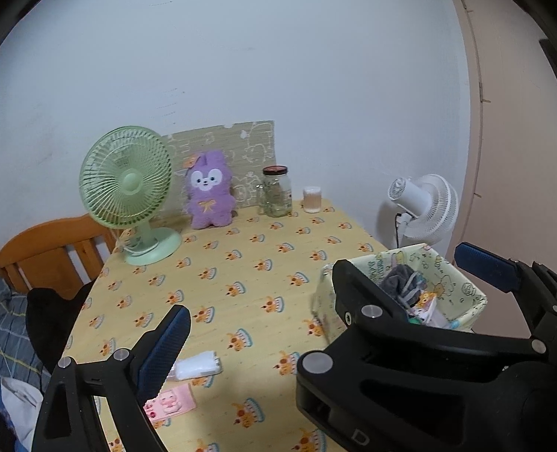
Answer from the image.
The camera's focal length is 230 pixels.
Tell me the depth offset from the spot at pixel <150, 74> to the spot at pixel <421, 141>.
32.6 centimetres
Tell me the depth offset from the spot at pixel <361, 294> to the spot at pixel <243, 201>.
66.4 centimetres
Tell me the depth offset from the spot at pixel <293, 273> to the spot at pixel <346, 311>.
-35.1 centimetres
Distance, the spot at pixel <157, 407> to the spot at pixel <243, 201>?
64.1 centimetres
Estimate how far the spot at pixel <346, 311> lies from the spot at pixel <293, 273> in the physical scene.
35.6 centimetres
